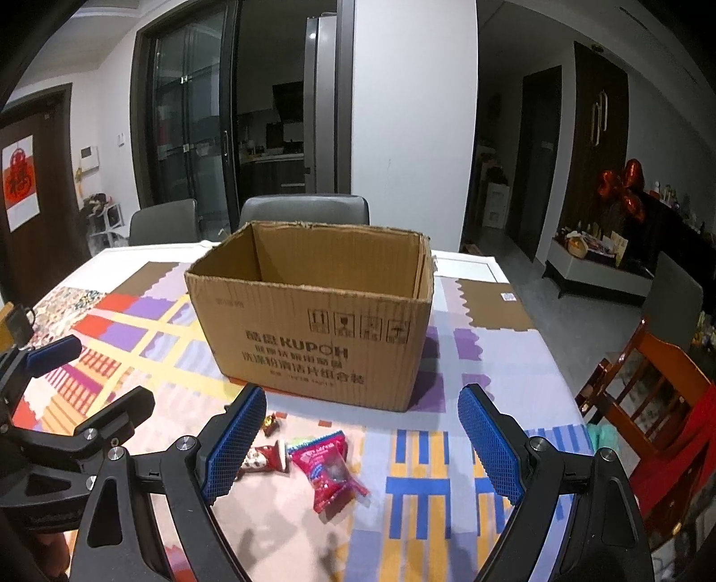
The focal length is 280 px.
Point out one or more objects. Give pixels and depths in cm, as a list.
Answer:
- pink snack packet (331, 470): 20.1 cm

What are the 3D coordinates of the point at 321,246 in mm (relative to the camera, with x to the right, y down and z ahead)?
(-51, -77, 340)

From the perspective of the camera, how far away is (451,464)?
9.05 inches

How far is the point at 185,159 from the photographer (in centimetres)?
131.7

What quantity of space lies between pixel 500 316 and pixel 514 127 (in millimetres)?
3476

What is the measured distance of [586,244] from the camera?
157.5 cm

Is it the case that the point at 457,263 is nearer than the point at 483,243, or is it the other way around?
the point at 457,263

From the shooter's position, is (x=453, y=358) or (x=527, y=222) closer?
(x=453, y=358)

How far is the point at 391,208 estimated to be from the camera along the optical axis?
1.325m

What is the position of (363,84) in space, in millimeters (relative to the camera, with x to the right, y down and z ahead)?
(5, -1034, 968)

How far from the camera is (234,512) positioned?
179 mm

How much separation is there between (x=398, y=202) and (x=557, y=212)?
5.377ft

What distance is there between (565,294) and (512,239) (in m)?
1.229

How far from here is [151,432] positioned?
22.9 centimetres

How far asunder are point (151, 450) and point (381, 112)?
54.93 inches

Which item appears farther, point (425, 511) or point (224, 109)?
point (224, 109)

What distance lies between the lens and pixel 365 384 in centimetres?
25.9

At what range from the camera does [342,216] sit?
2.224 feet
